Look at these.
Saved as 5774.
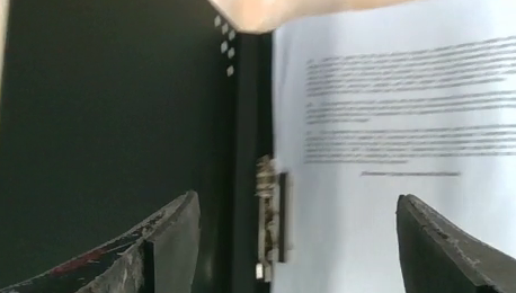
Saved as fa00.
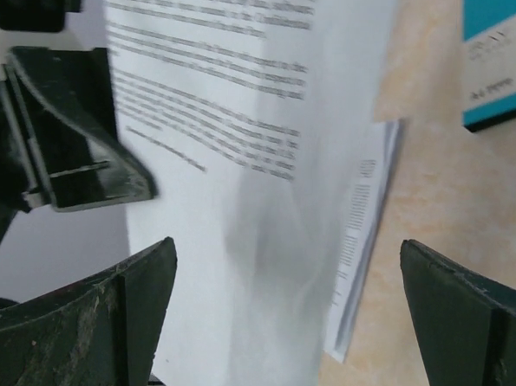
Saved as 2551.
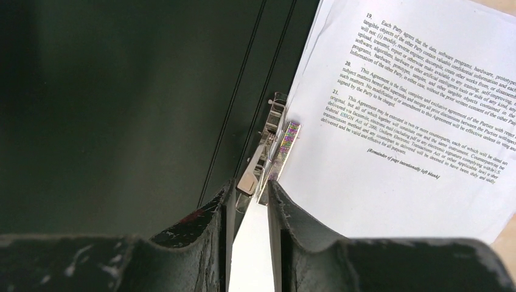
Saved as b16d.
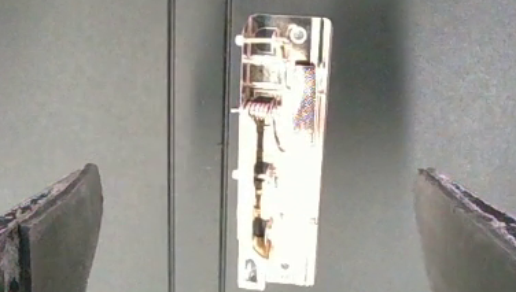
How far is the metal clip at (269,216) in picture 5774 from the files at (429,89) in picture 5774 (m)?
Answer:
approx 0.156 m
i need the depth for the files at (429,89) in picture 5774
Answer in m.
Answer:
0.330 m from the camera.
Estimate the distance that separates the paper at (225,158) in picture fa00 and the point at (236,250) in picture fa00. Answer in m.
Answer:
Somewhere around 0.041 m.
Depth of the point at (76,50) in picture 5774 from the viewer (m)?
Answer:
It's 0.237 m away.
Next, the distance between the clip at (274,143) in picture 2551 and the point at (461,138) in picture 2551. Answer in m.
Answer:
About 0.156 m, straight-line.
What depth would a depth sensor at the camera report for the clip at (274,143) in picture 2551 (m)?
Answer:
It's roughly 0.204 m from the lens.
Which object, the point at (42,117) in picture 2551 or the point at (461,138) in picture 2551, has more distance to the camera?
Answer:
The farther one is the point at (461,138) in picture 2551.
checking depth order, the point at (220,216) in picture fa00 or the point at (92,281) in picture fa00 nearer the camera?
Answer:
That's the point at (92,281) in picture fa00.
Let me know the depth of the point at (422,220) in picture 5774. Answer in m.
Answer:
Its depth is about 0.116 m.
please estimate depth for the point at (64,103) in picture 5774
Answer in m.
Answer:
It's roughly 0.230 m from the lens.
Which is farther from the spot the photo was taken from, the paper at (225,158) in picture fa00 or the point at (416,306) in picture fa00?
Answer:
The paper at (225,158) in picture fa00 sits farther back.
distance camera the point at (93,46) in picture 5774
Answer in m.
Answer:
Estimated at 0.249 m.
